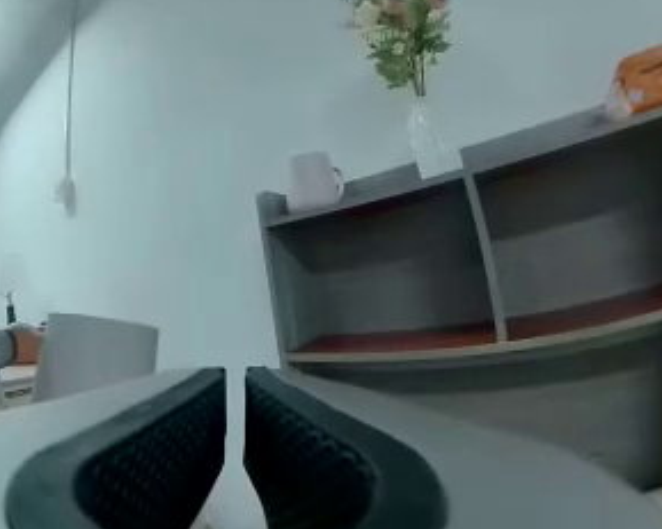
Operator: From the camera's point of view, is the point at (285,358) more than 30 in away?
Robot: no
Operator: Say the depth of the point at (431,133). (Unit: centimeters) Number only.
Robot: 48.9
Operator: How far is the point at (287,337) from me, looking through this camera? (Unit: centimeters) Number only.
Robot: 56.4
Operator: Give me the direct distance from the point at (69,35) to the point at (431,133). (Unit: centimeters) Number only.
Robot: 186.3
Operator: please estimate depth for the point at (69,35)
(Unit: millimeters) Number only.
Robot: 1175
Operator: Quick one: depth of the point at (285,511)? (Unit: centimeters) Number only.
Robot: 9.4
